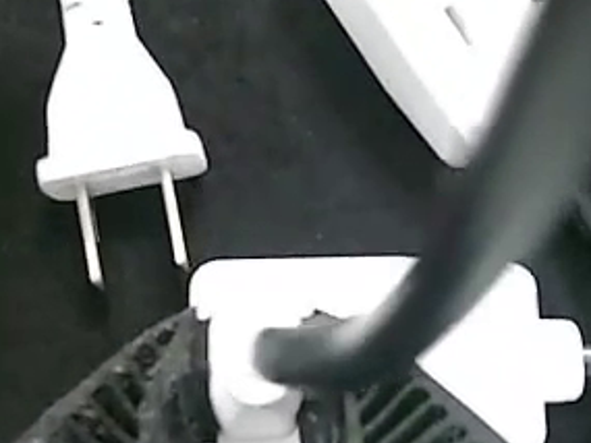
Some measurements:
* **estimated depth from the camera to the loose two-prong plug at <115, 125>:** 128 millimetres
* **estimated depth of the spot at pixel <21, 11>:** 138 millimetres
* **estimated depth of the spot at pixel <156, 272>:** 138 millimetres
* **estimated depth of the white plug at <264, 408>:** 119 millimetres
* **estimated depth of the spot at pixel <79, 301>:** 137 millimetres
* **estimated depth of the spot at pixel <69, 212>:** 138 millimetres
